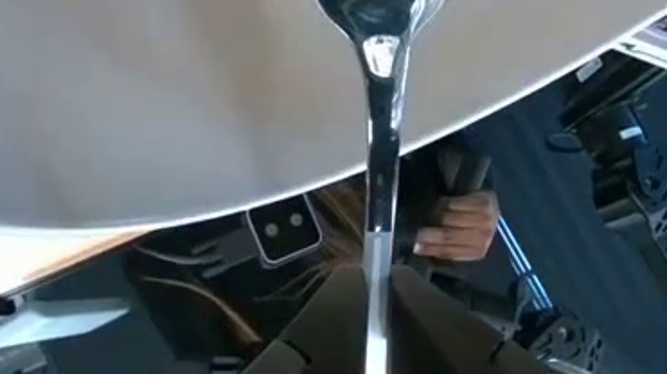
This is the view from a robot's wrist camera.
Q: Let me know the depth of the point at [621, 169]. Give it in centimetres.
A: 69.2 cm.
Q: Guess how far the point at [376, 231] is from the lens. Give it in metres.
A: 0.095 m or so.
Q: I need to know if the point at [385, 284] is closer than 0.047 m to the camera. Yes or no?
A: No
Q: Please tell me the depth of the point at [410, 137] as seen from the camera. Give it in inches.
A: Maybe 4.7 in.
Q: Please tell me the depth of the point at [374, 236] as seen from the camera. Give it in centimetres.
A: About 9.5 cm from the camera.
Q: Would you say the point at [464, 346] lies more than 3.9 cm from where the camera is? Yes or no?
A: Yes
